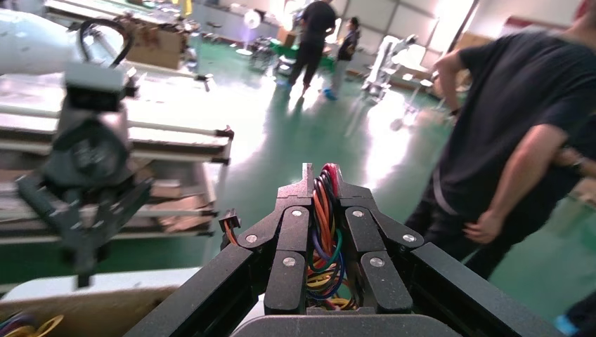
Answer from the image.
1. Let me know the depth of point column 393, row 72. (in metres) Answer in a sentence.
The z-distance from the camera to point column 393, row 72 is 5.44 metres.
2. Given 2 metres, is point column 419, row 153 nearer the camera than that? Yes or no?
No
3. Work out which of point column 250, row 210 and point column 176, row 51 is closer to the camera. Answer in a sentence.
Checking point column 250, row 210 against point column 176, row 51, the one with less depth is point column 176, row 51.
